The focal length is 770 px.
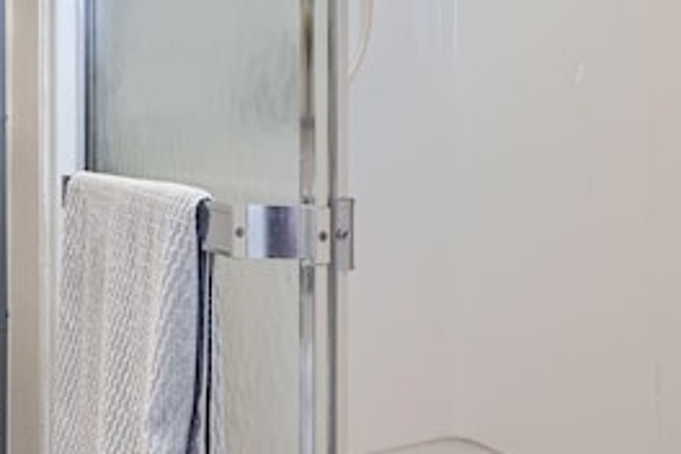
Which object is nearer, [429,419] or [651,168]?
[651,168]

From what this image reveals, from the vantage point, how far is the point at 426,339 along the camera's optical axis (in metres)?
1.35

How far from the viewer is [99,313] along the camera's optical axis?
2.62 ft

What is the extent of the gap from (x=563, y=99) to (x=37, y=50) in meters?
0.78

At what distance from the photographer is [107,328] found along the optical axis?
2.48 ft

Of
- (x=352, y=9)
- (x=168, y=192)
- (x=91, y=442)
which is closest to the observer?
(x=168, y=192)

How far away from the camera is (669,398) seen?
1.10 m

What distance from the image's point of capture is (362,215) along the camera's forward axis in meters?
1.26

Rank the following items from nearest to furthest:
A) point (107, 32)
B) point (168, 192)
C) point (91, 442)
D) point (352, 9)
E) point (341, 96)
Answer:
point (341, 96)
point (168, 192)
point (91, 442)
point (107, 32)
point (352, 9)

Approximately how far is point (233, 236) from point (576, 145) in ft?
2.28

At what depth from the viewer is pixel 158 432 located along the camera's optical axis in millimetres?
632

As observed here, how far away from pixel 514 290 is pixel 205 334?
0.73 meters

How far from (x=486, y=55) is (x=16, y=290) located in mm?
844

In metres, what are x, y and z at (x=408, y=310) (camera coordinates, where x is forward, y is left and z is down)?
(1.33, -0.10, 0.13)

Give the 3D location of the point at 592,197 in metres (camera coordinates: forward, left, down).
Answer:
(1.16, -0.33, -0.05)

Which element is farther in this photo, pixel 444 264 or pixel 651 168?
pixel 444 264

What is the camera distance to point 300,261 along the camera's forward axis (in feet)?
1.95

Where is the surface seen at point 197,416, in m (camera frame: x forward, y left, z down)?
(0.65, 0.12, 0.15)

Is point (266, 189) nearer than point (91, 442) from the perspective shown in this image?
Yes

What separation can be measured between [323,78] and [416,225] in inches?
30.0

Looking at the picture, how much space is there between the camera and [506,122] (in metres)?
1.27

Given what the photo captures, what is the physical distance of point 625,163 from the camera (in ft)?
3.67

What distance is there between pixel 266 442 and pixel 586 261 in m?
0.66
